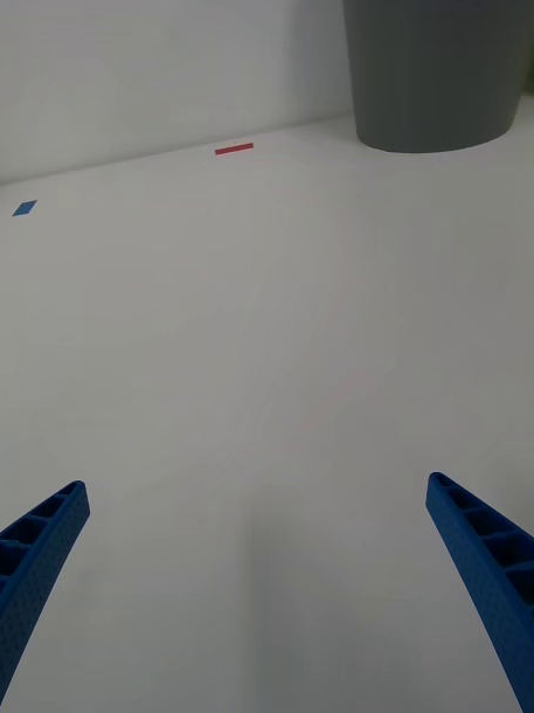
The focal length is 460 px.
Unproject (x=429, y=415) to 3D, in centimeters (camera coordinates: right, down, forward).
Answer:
(7.4, 2.7, 21.0)

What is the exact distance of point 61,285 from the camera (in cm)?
35.8

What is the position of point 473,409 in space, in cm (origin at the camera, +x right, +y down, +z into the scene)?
(9.4, 2.4, 20.8)

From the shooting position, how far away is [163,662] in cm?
15.0

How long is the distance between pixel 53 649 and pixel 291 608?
85 mm

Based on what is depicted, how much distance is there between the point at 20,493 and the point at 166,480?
7.1cm

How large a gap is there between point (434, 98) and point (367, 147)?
3.27 inches

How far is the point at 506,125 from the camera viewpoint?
44.4 centimetres

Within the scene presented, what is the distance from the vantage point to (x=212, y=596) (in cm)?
16.4

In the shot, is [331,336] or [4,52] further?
[4,52]

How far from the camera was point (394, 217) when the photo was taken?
35.5cm

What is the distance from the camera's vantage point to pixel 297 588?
16.2 cm

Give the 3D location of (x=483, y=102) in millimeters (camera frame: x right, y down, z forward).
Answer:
(193, -227, 410)

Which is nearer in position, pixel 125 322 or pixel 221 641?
pixel 221 641

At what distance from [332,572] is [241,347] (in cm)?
13.7

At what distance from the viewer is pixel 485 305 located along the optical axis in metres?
0.261

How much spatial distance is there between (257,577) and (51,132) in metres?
0.574

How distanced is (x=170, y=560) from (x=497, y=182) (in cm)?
36.9

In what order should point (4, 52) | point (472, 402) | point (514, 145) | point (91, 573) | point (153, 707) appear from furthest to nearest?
point (4, 52)
point (514, 145)
point (472, 402)
point (91, 573)
point (153, 707)

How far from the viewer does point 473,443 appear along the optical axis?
0.640 feet

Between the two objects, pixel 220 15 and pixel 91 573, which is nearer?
pixel 91 573

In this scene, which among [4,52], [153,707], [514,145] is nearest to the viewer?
[153,707]

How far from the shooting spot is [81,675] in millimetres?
151
